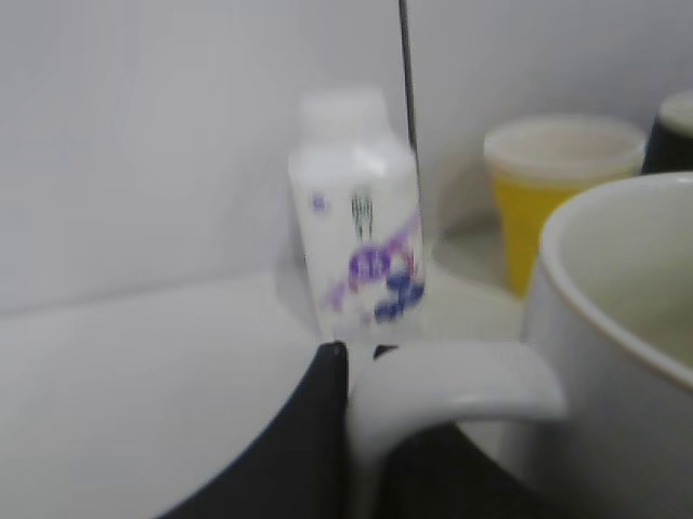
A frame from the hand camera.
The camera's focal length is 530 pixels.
Work out whether the surface at (233,480) or the surface at (142,501) is the more distant one. Answer in a sentence.
Answer: Comparing how far the surface at (233,480) and the surface at (142,501) are from the camera, the farther is the surface at (142,501).
Now find how far the surface at (370,393) is from the surface at (105,348). Measure in mm. Answer in a sentence.
Answer: From the surface at (105,348) to the surface at (370,393) it is 249 mm.
Compute the depth of the surface at (370,393) in camera coordinates. Measure in mm. Answer in a sentence.
Answer: The z-distance from the camera to the surface at (370,393) is 81 mm.
Which is nearer in depth, the surface at (105,348) or the surface at (456,170)? Answer in a sentence.
Answer: Between the surface at (105,348) and the surface at (456,170), the one closer to the camera is the surface at (105,348).
I need to know: is the surface at (353,112) nearer the camera than the surface at (4,169) is?
Answer: yes
